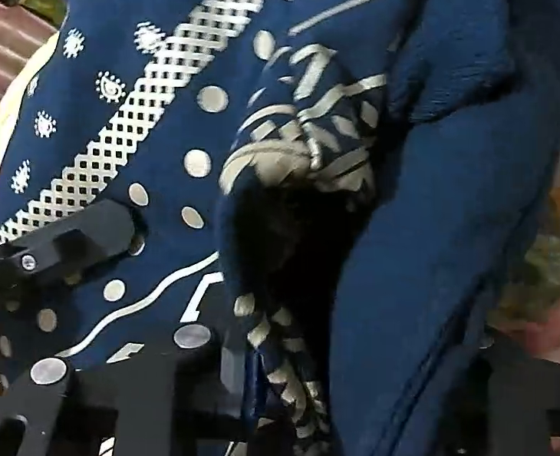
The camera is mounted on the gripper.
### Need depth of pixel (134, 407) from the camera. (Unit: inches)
2.9

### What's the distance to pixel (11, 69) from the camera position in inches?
61.6

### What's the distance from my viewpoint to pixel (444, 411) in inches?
3.1

